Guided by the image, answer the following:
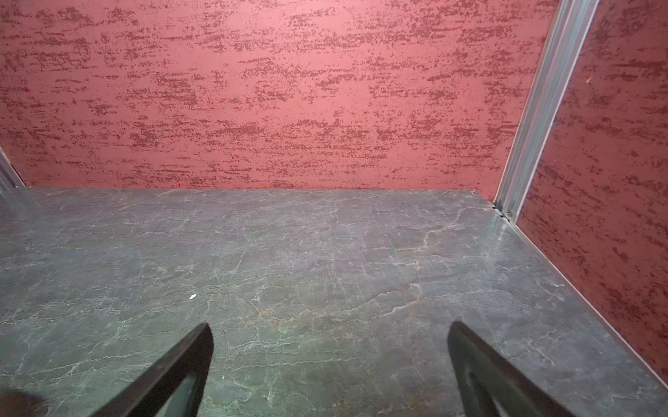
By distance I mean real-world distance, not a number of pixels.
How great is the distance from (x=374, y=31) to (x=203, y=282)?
43.0cm

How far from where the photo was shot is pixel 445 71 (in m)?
0.390

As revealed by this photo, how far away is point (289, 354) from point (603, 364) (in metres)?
0.281

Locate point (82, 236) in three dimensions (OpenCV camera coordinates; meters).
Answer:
(-0.424, 0.052, 0.401)

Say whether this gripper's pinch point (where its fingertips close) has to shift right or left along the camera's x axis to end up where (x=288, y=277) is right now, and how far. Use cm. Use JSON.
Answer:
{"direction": "left", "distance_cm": 5.5}

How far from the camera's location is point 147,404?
0.064 meters

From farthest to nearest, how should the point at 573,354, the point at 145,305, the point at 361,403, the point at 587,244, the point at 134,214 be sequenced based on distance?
the point at 134,214 > the point at 587,244 > the point at 145,305 > the point at 573,354 > the point at 361,403

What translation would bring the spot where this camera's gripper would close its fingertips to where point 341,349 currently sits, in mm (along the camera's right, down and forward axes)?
(11, 81, 131)

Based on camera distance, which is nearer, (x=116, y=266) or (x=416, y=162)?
(x=116, y=266)

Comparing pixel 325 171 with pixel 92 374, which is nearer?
pixel 92 374

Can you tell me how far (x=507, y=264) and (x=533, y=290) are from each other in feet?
0.137

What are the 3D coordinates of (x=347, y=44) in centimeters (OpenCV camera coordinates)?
(3.0, -24.6, 38.7)

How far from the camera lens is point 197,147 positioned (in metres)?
0.508

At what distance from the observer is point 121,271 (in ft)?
1.070

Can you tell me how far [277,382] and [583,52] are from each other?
547 millimetres

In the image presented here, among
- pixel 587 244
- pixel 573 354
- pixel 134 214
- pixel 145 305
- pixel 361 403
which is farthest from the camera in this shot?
pixel 134 214

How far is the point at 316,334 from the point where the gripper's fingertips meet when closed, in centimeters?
16.4

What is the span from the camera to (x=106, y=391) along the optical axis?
0.668 ft

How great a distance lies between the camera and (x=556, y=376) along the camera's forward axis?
0.200m

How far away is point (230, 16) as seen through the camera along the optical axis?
0.388 metres

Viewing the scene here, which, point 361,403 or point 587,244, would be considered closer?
point 361,403

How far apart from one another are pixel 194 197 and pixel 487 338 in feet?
1.794

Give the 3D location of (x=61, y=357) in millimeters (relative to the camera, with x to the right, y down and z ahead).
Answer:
(-264, 141, 230)

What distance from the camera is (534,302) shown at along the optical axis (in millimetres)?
260

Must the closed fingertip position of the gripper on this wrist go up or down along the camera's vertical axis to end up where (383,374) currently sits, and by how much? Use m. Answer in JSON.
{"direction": "down", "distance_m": 0.090}

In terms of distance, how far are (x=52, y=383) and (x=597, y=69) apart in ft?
2.261

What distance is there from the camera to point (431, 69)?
391 millimetres
